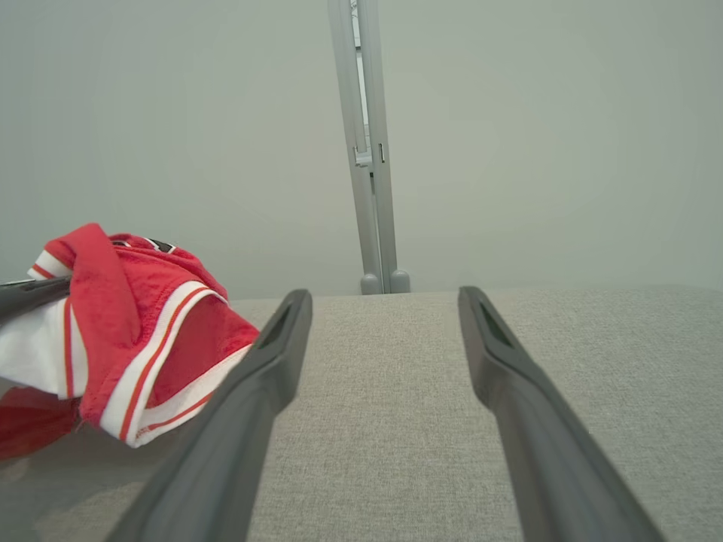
- What's the distance to the spot at (580, 244) from the camera position?
a) 0.626 metres
b) 1.282 metres
- a)
- Find the depth of the spot at (363, 470).
a) 0.506 metres
b) 0.048 metres
c) 0.106 metres
d) 0.231 metres
- d)
- If I'm looking through this camera, how far away is the spot at (587, 196)?
a) 0.150 metres
b) 0.297 metres
c) 1.163 metres
d) 0.588 metres
- d)
- what is distance of the spot at (354, 65) to the camera
a) 0.554 metres
b) 0.382 metres
c) 0.804 metres
- a)
